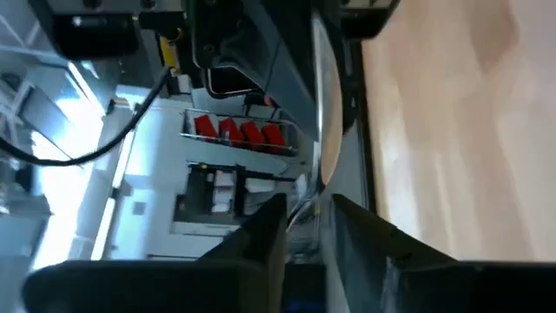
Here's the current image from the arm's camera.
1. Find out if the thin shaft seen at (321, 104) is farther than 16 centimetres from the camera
no
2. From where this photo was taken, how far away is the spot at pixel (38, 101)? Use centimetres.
Roughly 302.7 centimetres.
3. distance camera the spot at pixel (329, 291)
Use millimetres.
Depth: 2960 millimetres.
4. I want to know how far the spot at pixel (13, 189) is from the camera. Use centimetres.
Estimated at 302.8 centimetres.
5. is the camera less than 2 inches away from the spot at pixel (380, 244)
no
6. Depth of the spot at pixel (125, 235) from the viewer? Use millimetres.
Estimated at 3844 millimetres.
